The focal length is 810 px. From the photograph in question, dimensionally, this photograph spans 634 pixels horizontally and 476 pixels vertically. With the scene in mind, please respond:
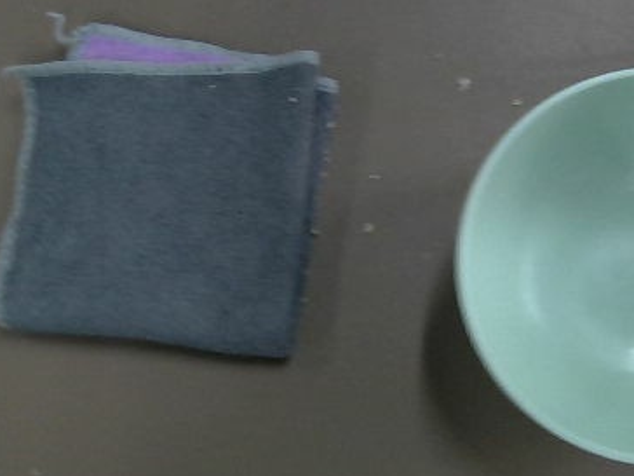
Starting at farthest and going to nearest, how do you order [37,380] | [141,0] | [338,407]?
[141,0] > [37,380] > [338,407]

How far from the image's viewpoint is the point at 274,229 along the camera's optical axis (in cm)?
32.8

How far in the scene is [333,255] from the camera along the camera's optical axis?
0.333 metres

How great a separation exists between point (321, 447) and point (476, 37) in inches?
7.17

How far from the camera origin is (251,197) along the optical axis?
1.089 feet

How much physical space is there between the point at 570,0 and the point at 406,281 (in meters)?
0.139

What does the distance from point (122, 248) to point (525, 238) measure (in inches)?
6.32

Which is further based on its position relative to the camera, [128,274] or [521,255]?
[128,274]

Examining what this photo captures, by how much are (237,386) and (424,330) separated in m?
0.079

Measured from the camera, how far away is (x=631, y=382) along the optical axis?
0.294 m

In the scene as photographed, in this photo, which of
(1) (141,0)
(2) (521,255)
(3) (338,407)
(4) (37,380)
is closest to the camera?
(2) (521,255)

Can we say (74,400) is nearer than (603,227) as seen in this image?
No

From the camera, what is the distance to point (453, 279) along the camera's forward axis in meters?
0.324

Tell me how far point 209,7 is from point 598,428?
9.34 inches

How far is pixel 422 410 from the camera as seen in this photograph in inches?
12.47

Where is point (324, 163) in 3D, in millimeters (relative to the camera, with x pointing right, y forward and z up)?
(3, 338, 31)

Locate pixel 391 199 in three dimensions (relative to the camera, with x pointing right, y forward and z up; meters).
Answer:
(0.031, 0.334, 0.016)

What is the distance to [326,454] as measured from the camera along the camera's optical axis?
0.320 metres

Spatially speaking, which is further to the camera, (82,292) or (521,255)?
(82,292)

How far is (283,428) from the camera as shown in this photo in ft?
1.063

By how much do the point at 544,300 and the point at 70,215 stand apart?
194 millimetres

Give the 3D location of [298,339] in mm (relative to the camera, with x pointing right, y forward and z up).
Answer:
(-7, 329, -41)

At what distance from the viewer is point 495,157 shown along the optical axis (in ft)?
0.886
